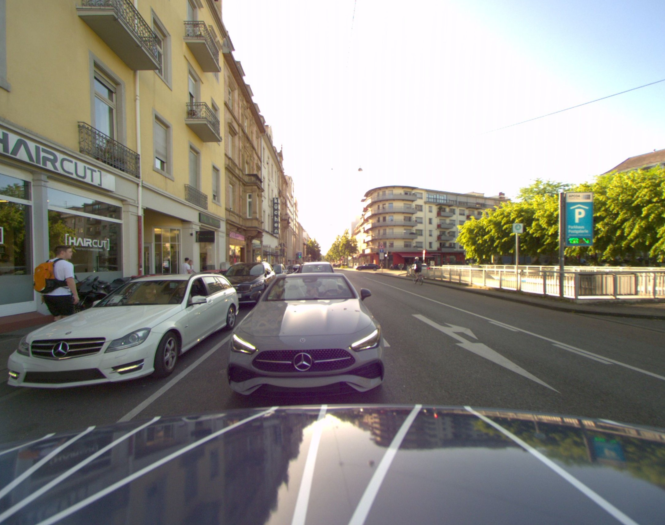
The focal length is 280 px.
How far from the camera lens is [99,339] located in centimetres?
342

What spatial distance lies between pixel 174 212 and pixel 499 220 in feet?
101

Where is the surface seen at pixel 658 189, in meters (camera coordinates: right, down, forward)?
(19.24, -4.33, 17.12)

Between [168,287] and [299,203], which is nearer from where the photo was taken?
[168,287]

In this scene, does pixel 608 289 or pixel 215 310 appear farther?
pixel 608 289

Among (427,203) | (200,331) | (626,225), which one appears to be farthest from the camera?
(427,203)

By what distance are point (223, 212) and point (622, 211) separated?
26.0 metres

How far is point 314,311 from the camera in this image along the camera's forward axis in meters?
4.08

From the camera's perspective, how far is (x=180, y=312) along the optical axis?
4.50m

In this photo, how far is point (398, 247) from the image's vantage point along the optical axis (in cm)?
6040

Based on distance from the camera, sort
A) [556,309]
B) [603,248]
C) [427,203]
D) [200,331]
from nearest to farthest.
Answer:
[200,331] < [556,309] < [603,248] < [427,203]

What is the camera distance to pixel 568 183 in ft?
142

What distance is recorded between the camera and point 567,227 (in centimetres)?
1049

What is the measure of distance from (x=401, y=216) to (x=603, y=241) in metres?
42.6

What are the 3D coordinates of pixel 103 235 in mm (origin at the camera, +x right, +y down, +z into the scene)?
(-7593, -875, 8980)

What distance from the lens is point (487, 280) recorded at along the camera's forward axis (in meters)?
15.0

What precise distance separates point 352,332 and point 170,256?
15218 millimetres

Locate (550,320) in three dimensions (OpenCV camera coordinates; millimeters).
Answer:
(6236, 1677, 8162)

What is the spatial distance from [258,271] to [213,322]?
612 cm

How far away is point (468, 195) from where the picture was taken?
2788 inches

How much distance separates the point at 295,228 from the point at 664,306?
66306 mm

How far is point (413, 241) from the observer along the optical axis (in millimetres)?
63194
